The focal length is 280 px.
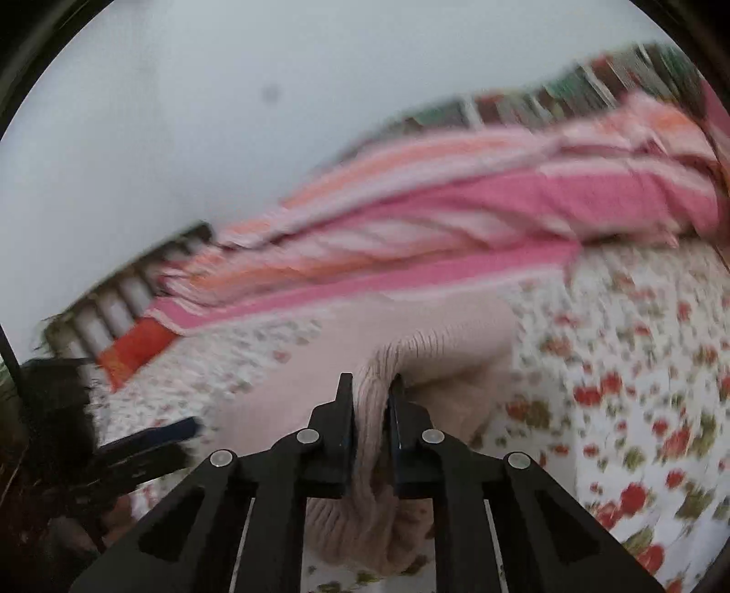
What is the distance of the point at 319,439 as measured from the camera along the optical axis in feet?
0.245

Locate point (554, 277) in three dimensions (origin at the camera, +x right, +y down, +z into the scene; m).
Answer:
(0.229, -0.042, 0.296)

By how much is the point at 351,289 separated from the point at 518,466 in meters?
0.433

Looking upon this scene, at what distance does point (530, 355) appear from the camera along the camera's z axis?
8.28 inches

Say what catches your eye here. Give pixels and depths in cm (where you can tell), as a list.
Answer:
- slatted headboard [113, 297]
- pink garment [378, 379]: 11.2 cm

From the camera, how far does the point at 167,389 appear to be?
1.420ft

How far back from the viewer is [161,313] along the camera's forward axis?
81.1 centimetres

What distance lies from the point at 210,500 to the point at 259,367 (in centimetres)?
36.0

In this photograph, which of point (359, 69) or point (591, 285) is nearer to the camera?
point (591, 285)

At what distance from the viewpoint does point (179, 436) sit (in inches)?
7.04

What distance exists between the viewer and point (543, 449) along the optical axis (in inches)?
5.08

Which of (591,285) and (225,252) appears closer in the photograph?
(591,285)

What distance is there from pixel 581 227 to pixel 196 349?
78.2 centimetres

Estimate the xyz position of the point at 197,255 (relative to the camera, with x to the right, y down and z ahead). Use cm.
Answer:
(-61.4, -19.8, 84.9)

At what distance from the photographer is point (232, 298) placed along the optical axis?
0.718 m

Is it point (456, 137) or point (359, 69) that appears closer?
point (456, 137)

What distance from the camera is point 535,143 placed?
29.5cm

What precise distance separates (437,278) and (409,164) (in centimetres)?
18.3
